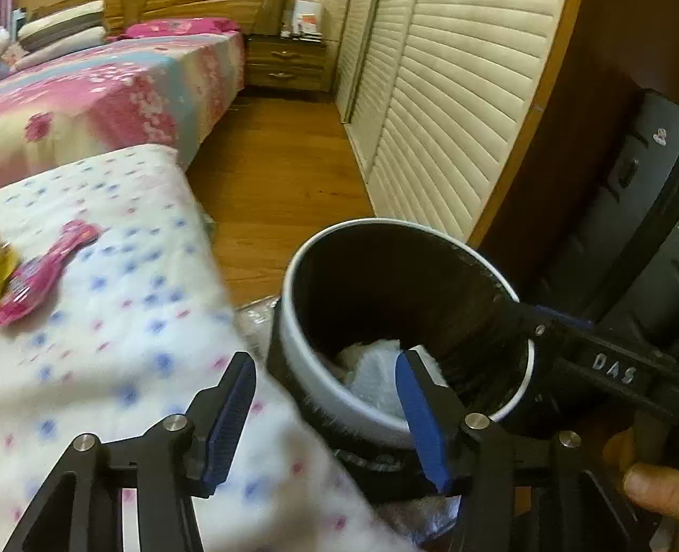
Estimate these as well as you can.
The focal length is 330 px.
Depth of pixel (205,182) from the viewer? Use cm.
125.1
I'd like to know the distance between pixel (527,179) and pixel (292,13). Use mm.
2343
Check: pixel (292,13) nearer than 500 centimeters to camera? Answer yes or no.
yes
